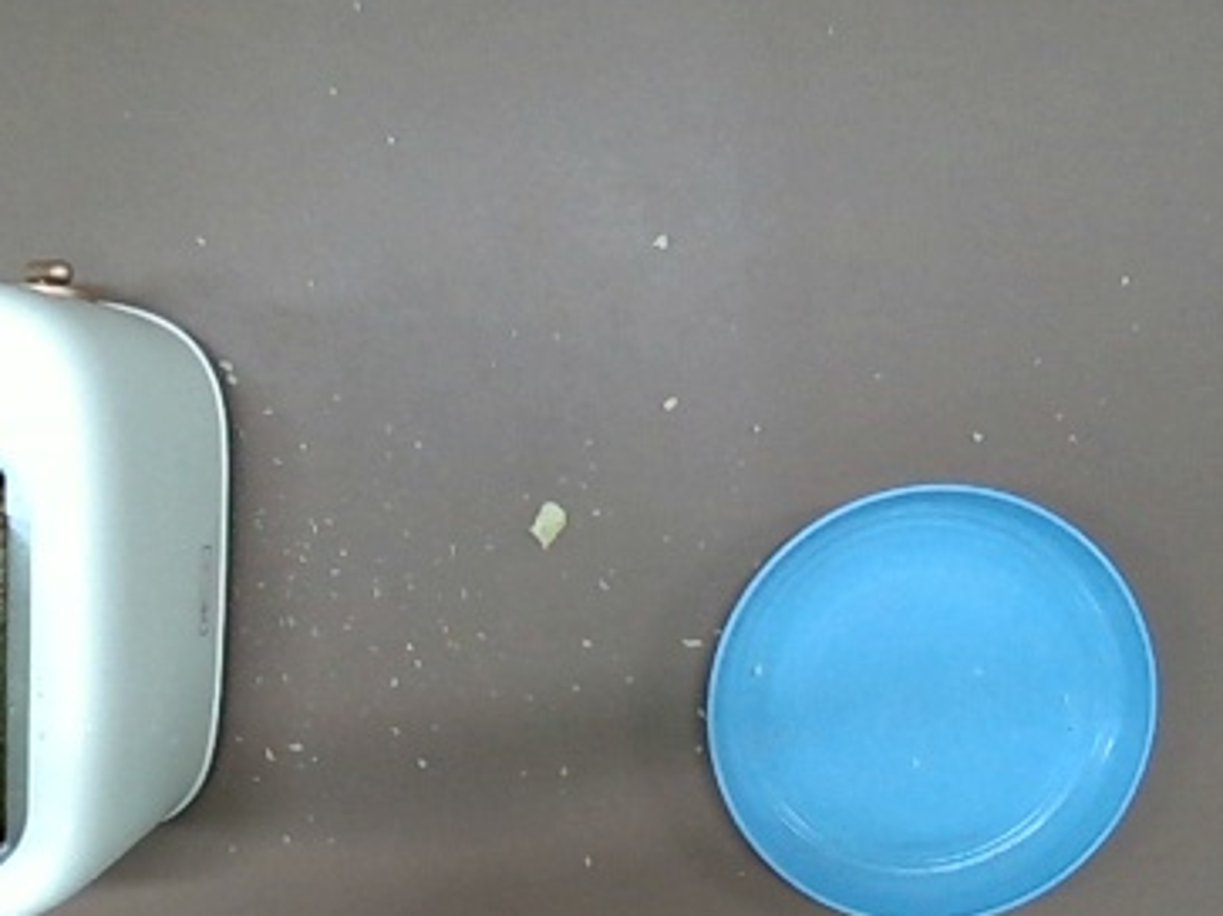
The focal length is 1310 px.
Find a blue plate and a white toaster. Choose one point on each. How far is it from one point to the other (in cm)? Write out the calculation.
Blue plate: at (931, 702), depth ≈ 59.1 cm
White toaster: at (102, 594), depth ≈ 43.6 cm
Gap across the image ≈ 32.4 cm
Depth gap = 59.1 − 43.6 = 15.5 cm
Straight-line distance = √(gap across the image² + depth gap²) = √(32.4² + 15.5²) = 35.9 cm
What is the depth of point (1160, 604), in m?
0.587
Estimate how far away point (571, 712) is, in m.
0.595
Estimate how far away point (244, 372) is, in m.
0.573
